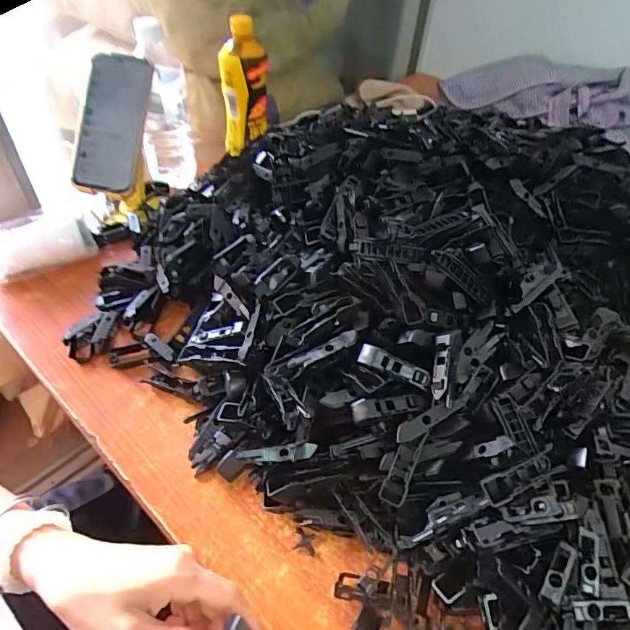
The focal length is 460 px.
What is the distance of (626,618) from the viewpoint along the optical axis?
0.289m

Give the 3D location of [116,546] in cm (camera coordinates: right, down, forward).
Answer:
(-13.0, 15.1, 30.0)

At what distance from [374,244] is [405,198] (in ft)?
0.303

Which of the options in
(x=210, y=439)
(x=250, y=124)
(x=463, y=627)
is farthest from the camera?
(x=250, y=124)

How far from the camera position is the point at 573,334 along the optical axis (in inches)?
16.08

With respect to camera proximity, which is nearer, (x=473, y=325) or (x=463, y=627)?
(x=463, y=627)

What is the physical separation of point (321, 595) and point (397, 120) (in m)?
0.494

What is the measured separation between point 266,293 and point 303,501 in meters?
0.184

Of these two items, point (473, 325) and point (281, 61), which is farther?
point (281, 61)

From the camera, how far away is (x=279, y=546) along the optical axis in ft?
1.195

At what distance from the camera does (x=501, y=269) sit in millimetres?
421

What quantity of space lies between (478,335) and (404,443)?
0.116m

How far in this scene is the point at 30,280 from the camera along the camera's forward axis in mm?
538

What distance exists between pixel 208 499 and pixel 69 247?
35.1 centimetres

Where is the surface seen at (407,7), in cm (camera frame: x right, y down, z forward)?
(23.3, -77.6, 116.0)

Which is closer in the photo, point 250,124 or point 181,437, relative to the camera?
point 181,437

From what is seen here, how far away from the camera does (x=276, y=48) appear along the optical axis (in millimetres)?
841

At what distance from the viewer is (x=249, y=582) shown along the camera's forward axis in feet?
1.129

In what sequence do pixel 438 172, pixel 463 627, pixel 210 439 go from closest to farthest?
pixel 463 627, pixel 210 439, pixel 438 172

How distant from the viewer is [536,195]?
554mm

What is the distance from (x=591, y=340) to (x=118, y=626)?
0.409 meters

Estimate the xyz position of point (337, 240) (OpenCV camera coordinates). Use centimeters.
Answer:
(2.1, -7.2, 44.5)

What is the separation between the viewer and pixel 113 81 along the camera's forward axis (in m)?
0.538
